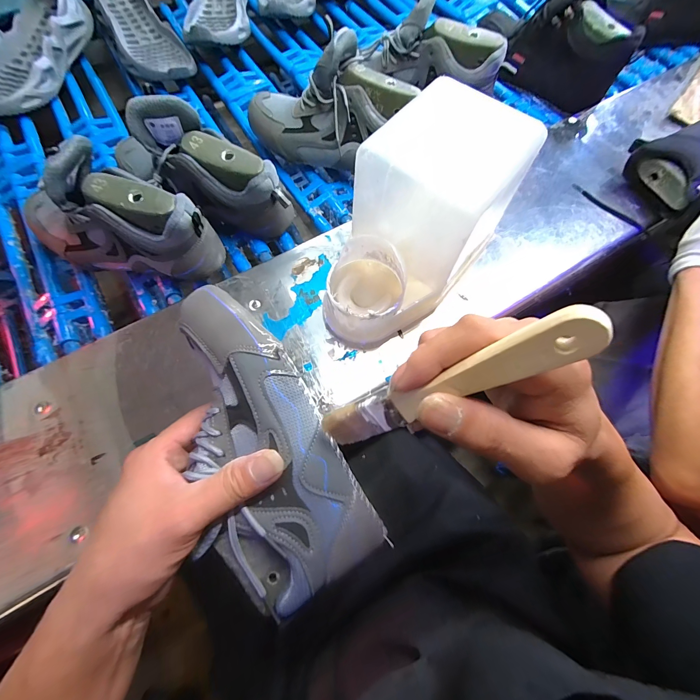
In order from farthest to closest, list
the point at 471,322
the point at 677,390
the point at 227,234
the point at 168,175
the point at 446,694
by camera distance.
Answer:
the point at 227,234 > the point at 168,175 > the point at 677,390 > the point at 446,694 > the point at 471,322

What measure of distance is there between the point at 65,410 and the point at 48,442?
0.116 ft

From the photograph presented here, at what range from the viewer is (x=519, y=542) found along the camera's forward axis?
1.401ft

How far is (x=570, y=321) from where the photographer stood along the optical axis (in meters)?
0.121

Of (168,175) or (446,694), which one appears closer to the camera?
(446,694)

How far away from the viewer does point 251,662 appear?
396 millimetres

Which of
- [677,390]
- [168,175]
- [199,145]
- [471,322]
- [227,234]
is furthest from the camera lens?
[227,234]

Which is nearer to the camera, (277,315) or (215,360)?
(215,360)

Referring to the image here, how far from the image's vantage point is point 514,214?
18.68 inches

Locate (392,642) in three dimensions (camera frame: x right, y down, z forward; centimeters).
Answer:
(4.3, 29.6, 32.4)

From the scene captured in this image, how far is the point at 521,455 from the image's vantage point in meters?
0.155

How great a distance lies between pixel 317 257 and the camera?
0.439 metres

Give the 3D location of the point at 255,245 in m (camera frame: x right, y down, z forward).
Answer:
(-0.143, -0.159, 0.485)

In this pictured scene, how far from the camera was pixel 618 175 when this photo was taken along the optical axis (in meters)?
0.504

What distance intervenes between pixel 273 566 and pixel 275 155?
56.9 cm

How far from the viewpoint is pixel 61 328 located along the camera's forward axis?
427mm

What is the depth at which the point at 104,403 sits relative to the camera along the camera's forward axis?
364mm

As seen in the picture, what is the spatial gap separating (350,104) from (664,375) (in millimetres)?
520

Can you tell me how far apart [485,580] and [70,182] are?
2.230ft

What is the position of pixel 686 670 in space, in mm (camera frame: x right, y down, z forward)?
(228, 217, 216)

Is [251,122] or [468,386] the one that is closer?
[468,386]

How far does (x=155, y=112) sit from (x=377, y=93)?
0.927 ft

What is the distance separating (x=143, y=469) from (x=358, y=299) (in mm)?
282
